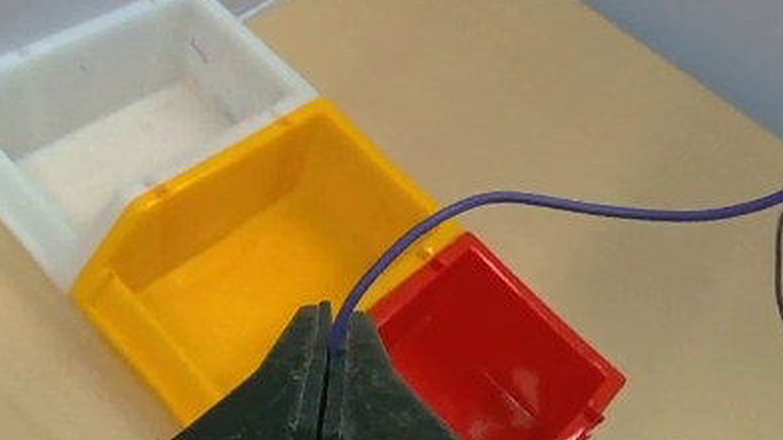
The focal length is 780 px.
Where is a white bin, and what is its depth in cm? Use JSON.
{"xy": [96, 112], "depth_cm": 48.8}
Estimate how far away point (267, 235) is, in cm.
49.2
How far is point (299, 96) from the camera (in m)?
0.463
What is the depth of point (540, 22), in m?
0.701
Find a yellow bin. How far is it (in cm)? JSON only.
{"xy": [273, 225], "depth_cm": 49.8}
